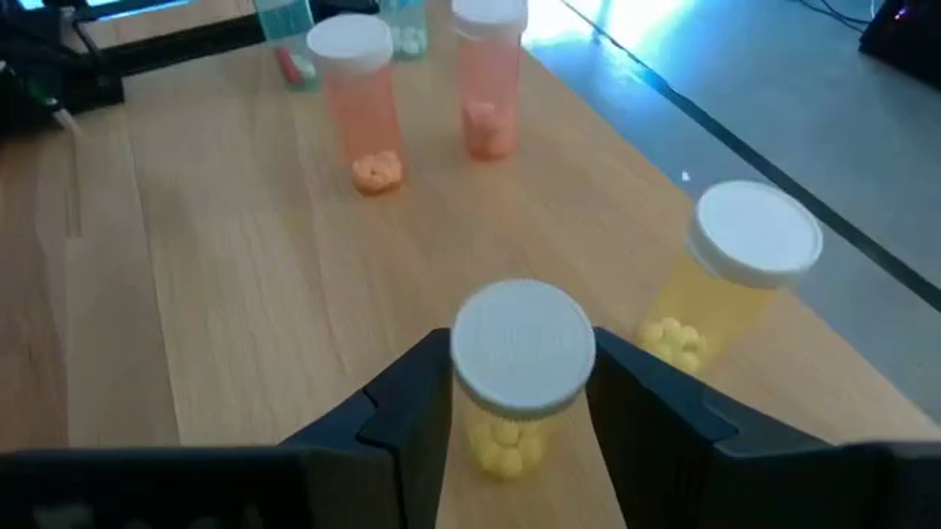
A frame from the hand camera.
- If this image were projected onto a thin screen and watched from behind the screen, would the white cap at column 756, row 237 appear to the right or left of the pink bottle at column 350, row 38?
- left
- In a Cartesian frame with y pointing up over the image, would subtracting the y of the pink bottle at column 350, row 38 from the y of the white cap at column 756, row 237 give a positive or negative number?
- negative
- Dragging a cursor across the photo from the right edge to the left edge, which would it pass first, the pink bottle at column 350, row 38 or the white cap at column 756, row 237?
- the white cap
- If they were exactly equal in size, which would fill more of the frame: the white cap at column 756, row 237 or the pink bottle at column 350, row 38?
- the white cap
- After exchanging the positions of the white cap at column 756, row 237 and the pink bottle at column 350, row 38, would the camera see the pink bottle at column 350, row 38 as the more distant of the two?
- no
